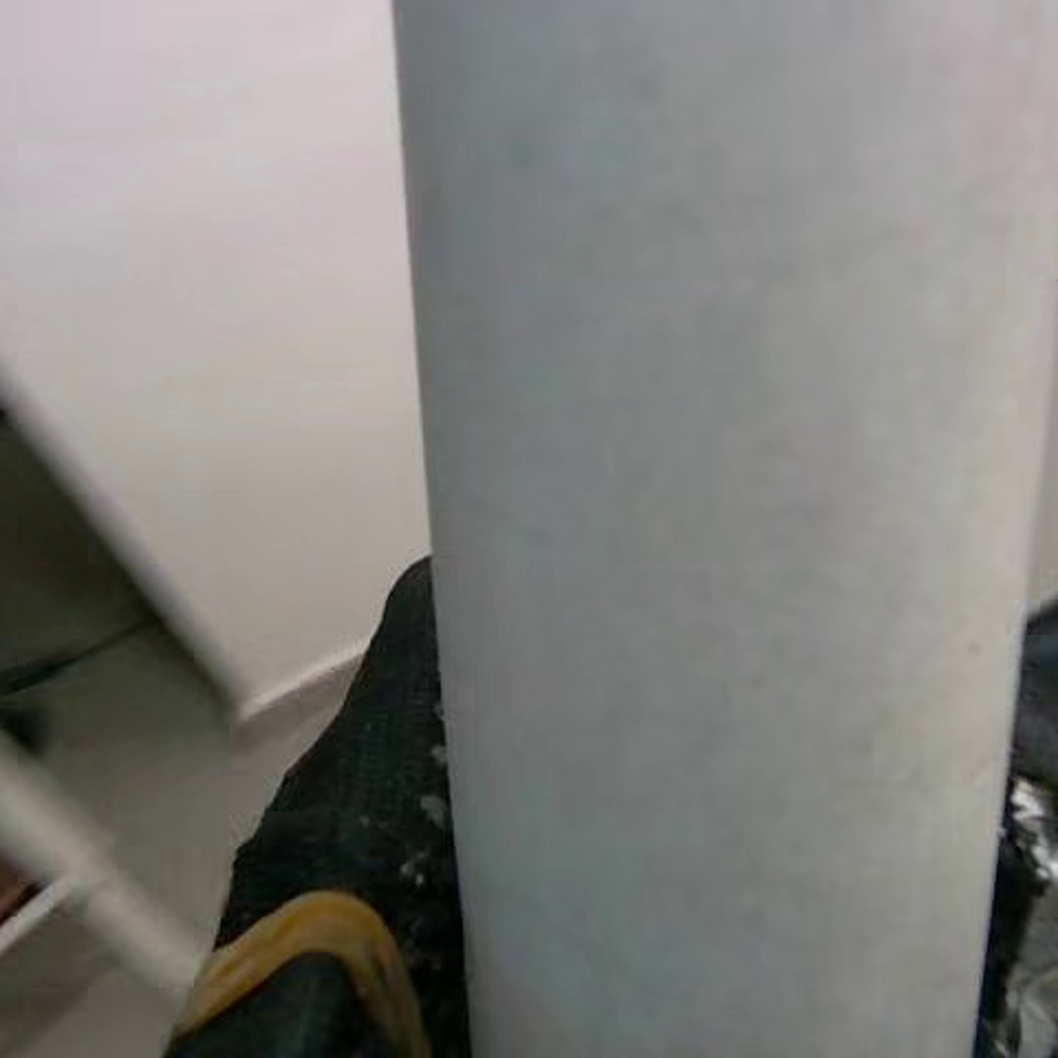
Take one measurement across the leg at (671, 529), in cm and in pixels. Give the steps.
Physical span ≈ 3.9 cm
Opposite edges: (433, 529), (1032, 529)
Span in the image = 1032 − 433 = 599 px
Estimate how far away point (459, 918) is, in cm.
6.0
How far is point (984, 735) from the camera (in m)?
0.055
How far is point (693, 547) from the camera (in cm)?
5.1
